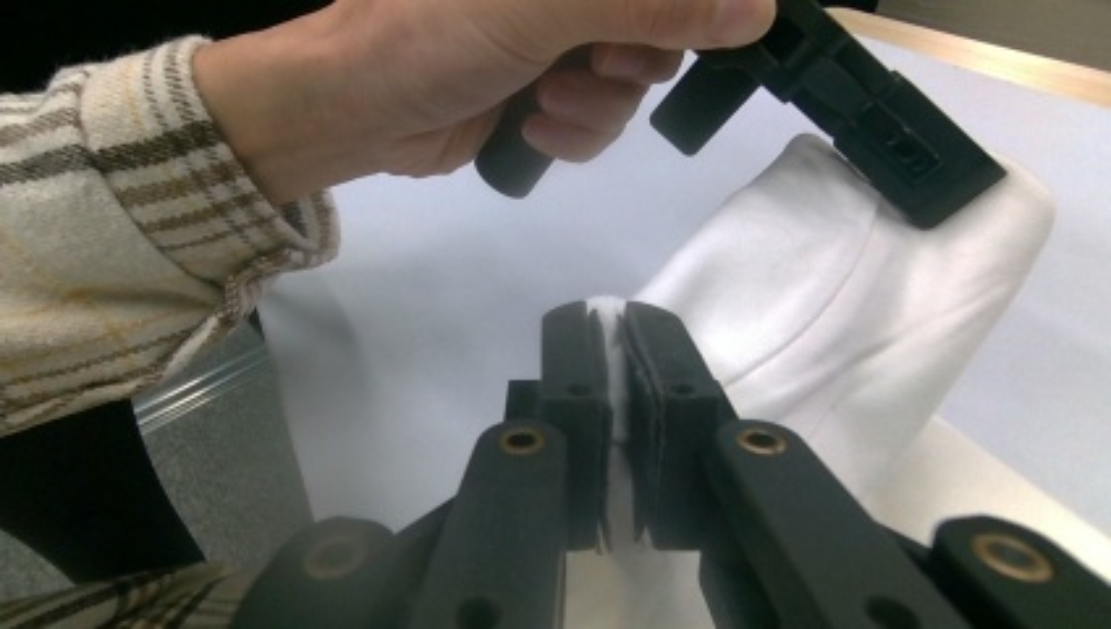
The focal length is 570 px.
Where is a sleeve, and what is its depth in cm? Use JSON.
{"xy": [148, 242], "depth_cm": 18.1}
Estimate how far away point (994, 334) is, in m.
0.24
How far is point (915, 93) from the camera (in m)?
0.14
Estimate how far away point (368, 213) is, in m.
0.38
